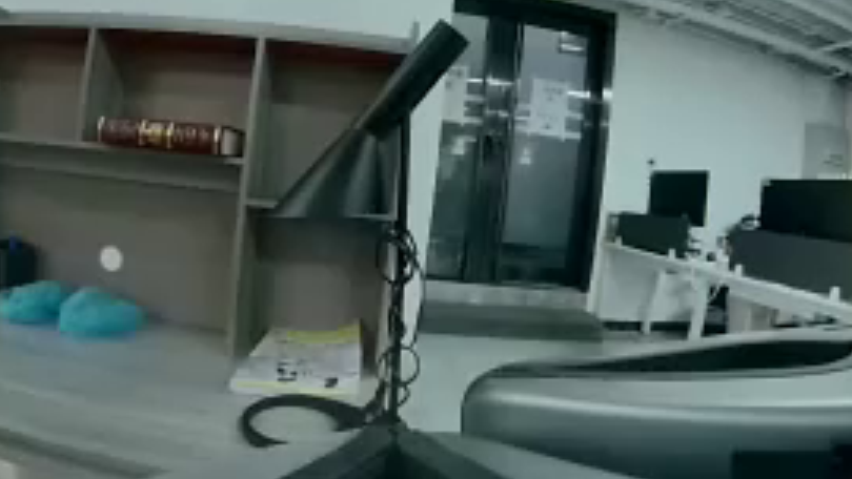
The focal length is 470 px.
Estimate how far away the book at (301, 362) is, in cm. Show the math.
Actual span ≈ 19.8 cm
Edge pixels: (241, 362), (361, 362)
Span in pixels = 361 - 241 = 120 px
Distance from the camera = focal length * actual span / span in pixels = 470 * 19.8 / 120 = 77.5 cm
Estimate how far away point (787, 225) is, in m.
2.003
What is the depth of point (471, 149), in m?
3.529
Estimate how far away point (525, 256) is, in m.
3.600
